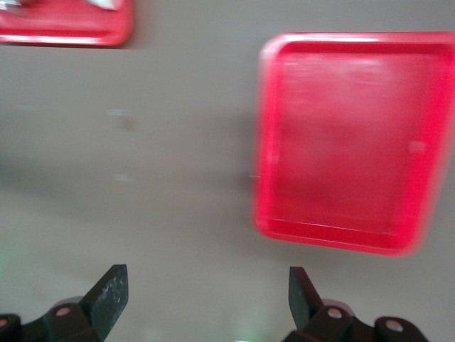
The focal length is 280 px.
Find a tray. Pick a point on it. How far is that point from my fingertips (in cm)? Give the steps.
Where the fingertips would meet: pixel (211, 272), depth: about 16.4 cm
Tray: pixel (356, 115), depth: about 42.3 cm
Forward = object depth - fingertip depth = 42.3 - 16.4 = 25.9 cm
Right of the fingertips: about 20.7 cm
Down from the fingertips: about -14.7 cm
Total distance = sqrt(forward^2 + right^2 + down^2) = sqrt(25.9^2 + 20.7^2 + (-14.7)^2) = 36.3 cm
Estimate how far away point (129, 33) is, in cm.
46.4
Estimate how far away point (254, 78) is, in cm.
44.1
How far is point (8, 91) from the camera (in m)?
0.558
